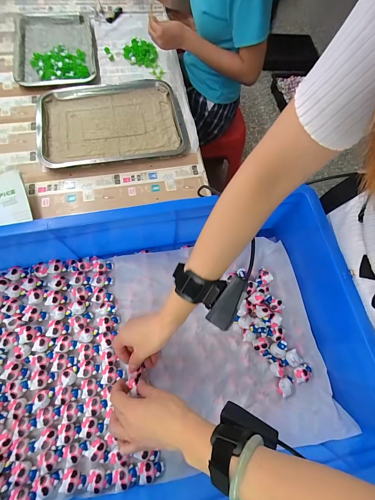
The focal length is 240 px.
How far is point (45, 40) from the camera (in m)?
0.71
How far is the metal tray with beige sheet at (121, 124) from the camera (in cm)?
62.9
